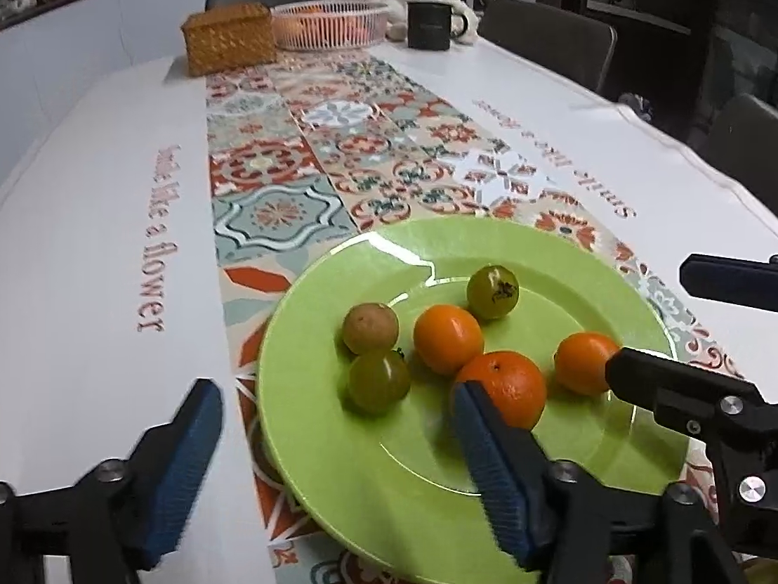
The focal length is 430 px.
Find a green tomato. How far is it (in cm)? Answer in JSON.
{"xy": [492, 288], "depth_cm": 21.1}
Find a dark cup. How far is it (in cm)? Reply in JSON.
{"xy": [430, 18], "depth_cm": 67.8}
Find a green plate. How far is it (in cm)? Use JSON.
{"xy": [387, 485], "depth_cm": 15.6}
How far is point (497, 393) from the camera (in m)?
0.155
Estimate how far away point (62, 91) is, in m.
1.427
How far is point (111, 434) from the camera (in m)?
0.187
